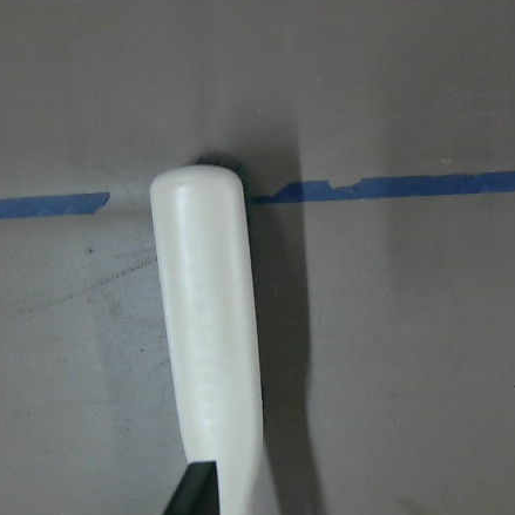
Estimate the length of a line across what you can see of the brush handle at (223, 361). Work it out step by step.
True span ≈ 3.9 cm
Opposite edges: (172, 368), (257, 358)
Span in pixels = √((257 − 172)² + (368 − 358)²) = 86 px
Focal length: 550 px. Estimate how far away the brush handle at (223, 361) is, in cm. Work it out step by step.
Depth = focal length × true span ÷ span in pixels = 550 × 3.9 ÷ 86 = 24.9 cm
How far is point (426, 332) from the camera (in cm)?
28.7
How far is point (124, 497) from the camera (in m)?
0.311
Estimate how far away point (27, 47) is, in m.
0.257
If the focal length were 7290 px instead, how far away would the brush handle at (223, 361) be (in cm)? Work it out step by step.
Depth = focal length × true span ÷ span in pixels = 7290 × 3.9 ÷ 86 = 330.6 cm
